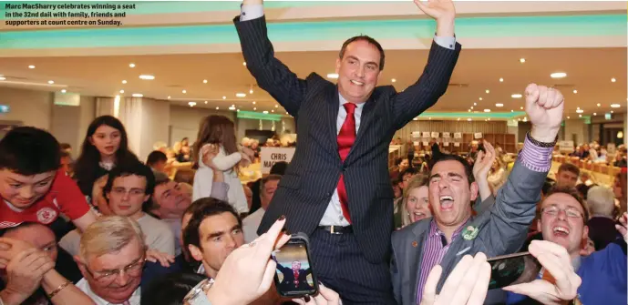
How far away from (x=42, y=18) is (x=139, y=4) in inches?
42.7

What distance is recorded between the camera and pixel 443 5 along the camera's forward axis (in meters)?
1.97

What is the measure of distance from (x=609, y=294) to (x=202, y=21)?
4312 millimetres

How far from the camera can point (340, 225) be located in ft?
6.36

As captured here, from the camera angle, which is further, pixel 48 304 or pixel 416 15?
pixel 416 15

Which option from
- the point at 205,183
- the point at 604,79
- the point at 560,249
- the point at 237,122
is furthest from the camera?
the point at 237,122

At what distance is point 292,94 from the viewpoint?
2070mm

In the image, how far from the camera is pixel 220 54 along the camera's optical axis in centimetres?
610

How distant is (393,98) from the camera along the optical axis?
2.07m

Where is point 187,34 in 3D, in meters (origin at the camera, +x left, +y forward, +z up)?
(1.50, 6.06, 1.41)

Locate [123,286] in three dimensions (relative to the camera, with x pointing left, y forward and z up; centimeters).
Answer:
(75, 202, -53)

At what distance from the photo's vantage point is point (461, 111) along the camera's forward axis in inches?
687

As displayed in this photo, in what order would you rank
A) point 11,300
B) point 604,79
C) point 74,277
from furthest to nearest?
point 604,79
point 74,277
point 11,300

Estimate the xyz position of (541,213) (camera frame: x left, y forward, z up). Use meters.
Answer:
(-1.14, 2.56, -0.31)

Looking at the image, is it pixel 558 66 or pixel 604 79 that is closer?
pixel 558 66

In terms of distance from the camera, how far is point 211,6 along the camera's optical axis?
5.27m

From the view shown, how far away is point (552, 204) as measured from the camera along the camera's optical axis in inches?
98.5

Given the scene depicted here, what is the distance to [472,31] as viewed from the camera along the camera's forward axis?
5371 mm

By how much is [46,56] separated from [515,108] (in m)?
12.9

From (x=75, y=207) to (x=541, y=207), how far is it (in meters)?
2.36

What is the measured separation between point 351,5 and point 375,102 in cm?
309

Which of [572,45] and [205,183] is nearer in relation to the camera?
[205,183]

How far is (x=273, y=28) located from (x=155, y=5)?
4.25 ft
